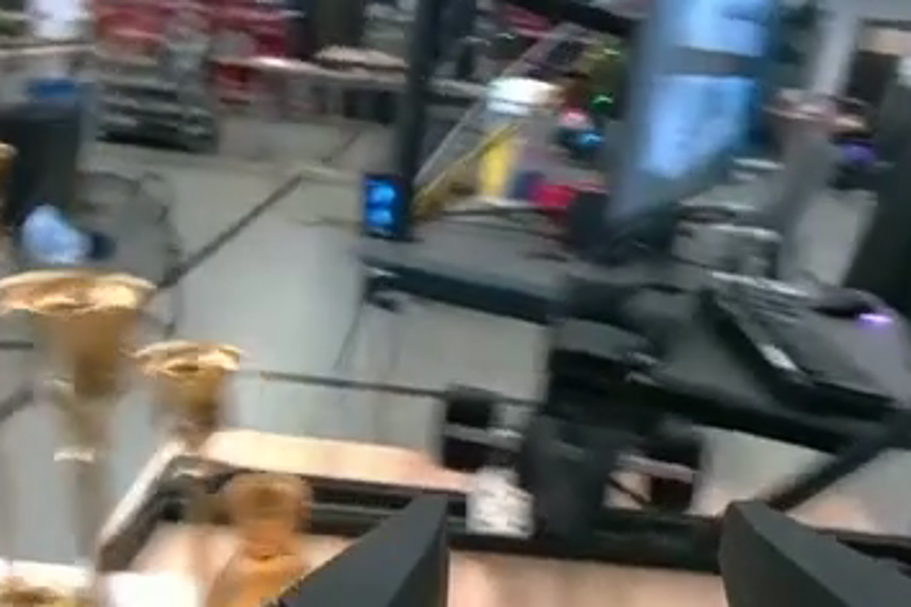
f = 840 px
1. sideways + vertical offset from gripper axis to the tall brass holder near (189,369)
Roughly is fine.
0.13m to the left and 0.04m down
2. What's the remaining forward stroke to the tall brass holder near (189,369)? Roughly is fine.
0.18m
